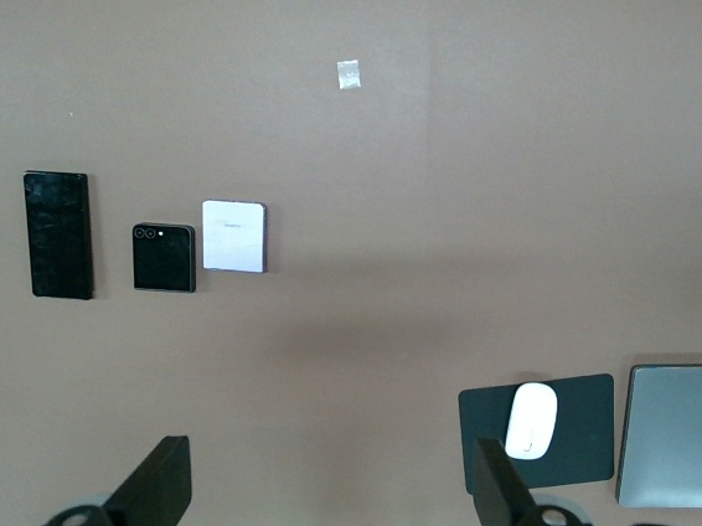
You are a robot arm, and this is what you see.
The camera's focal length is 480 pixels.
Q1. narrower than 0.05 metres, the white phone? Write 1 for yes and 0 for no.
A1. 0

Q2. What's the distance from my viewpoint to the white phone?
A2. About 0.581 metres

